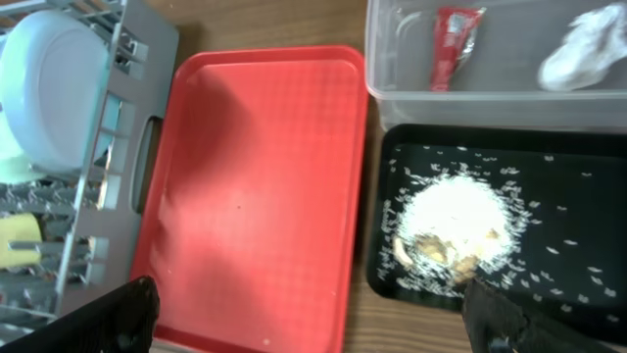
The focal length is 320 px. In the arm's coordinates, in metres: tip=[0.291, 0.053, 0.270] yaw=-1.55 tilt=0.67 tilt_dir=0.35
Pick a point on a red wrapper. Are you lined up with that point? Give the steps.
Red wrapper: at (453, 44)
Going straight down, the gripper lands at: (372, 254)
Gap right in the image ≈ 0.102 m
Gap up in the image ≈ 0.239 m
Image right, in the arm's axes = (cos(yaw), sin(yaw)) = (cos(-1.55), sin(-1.55)) = (0.021, -1.000)
Image up, in the arm's axes = (-sin(yaw), cos(yaw)) = (1.000, 0.021)
Move = gap right * image right + gap up * image up = 0.102 * (0.021, -1.000) + 0.239 * (1.000, 0.021) = (0.241, -0.097) m
Target = tip + move = (0.291, 0.053) + (0.241, -0.097) = (0.532, -0.044) m
Distance to move = sqrt(0.241^2 + (-0.097)^2) = 0.260 m
Lined up (within 0.02 m)? 0.260 >= 0.02, so no
